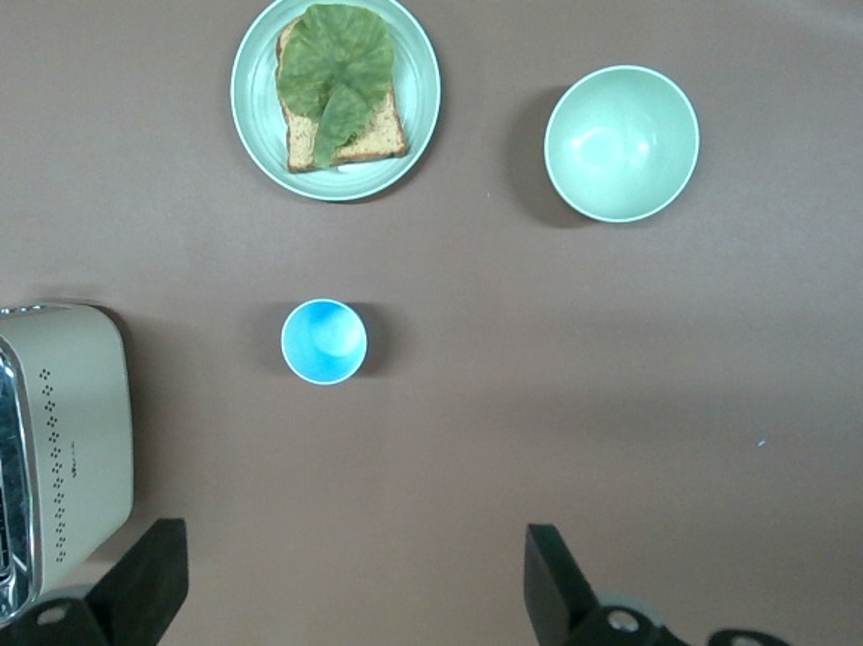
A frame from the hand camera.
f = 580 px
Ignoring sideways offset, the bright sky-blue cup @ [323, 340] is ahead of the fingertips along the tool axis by 428 millimeters.
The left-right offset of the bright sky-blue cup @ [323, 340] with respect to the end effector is 61 millimeters to the left.
